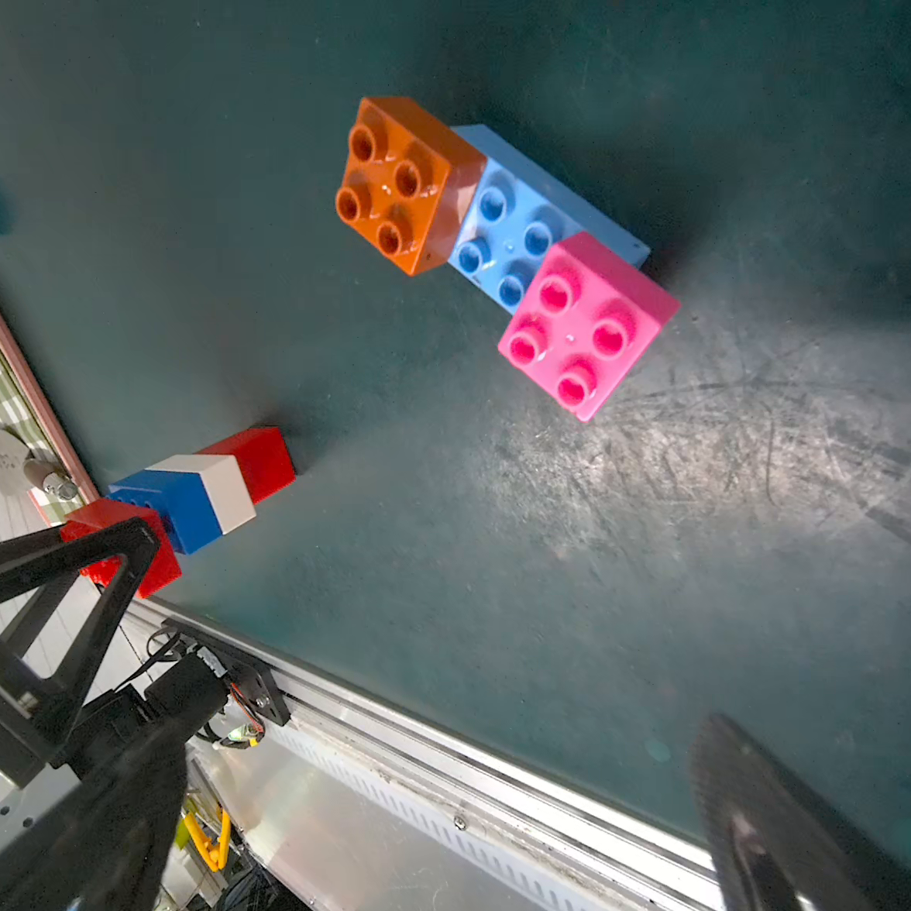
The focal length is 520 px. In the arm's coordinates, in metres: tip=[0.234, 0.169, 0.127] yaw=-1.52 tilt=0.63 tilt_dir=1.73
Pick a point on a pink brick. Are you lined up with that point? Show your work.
Pink brick: pixel (593, 314)
Spot straight below the gripper: (632, 464)
Error right in the picture ≈ -0.008 m
Error up in the picture ≈ 0.056 m
Picture right, in the arm's axes = (cos(yaw), sin(yaw)) = (cos(-1.52), sin(-1.52)) = (0.051, -0.999)
Picture up, in the arm's axes = (-sin(yaw), cos(yaw)) = (0.999, 0.051)
Move = error right × picture right + error up × picture up = -0.008 × (0.051, -0.999) + 0.056 × (0.999, 0.051) = (0.056, 0.011) m
Goal = tip + move = (0.234, 0.169) + (0.056, 0.011) = (0.290, 0.180) m
Distance to move = √(0.056² + 0.011²) = 0.057 m
Lined up (within 0.02 m)? 0.057 ≥ 0.02, so no
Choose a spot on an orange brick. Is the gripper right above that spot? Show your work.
Orange brick: pixel (411, 176)
Spot straight below the gripper: (632, 464)
Error right in the picture ≈ -0.063 m
Error up in the picture ≈ 0.082 m
Picture right, in the arm's axes = (cos(yaw), sin(yaw)) = (cos(-1.52), sin(-1.52)) = (0.051, -0.999)
Picture up, in the arm's axes = (-sin(yaw), cos(yaw)) = (0.999, 0.051)
Move = error right × picture right + error up × picture up = -0.063 × (0.051, -0.999) + 0.082 × (0.999, 0.051) = (0.079, 0.067) m
Goal = tip + move = (0.234, 0.169) + (0.079, 0.067) = (0.313, 0.236) m
Distance to move = √(0.079² + 0.067²) = 0.104 m
Lined up (within 0.02 m)? 0.104 ≥ 0.02, so no
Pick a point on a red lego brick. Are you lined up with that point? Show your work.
Red lego brick: pixel (262, 453)
Spot straight below the gripper: (632, 464)
Error right in the picture ≈ -0.185 m
Error up in the picture ≈ -0.050 m, after correcting for the viewing angle (in raw pixels, the point is above the landing spot)
Picture right, in the arm's axes = (cos(yaw), sin(yaw)) = (cos(-1.52), sin(-1.52)) = (0.051, -0.999)
Picture up, in the arm's axes = (-sin(yaw), cos(yaw)) = (0.999, 0.051)
Move = error right × picture right + error up × picture up = -0.185 × (0.051, -0.999) + (-0.050) × (0.999, 0.051) = (-0.059, 0.182) m
Goal = tip + move = (0.234, 0.169) + (-0.059, 0.182) = (0.175, 0.351) m
Distance to move = √((-0.059)² + 0.182²) = 0.191 m
Lined up (within 0.02 m)? 0.191 ≥ 0.02, so no
